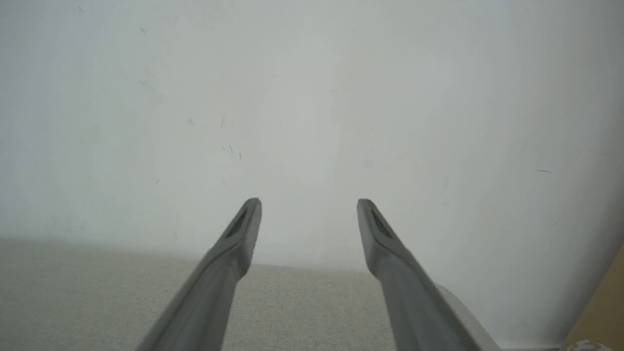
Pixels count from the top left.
Nearer to camera: the point at (x=406, y=335), or the point at (x=487, y=271)? Answer: point at (x=406, y=335)
the depth at the point at (x=194, y=223)? [centimetres] Digits only. Answer: 54.8
what depth is the point at (x=480, y=60) at
[centimetres] Digits only. Answer: 43.0
Estimate the distance from the camera to the point at (x=405, y=143). [centimetres] Digits only. Answer: 48.1
Where along the depth axis is the point at (x=380, y=252), counting from the camera? [centimetres] Digits only. Answer: 8.1
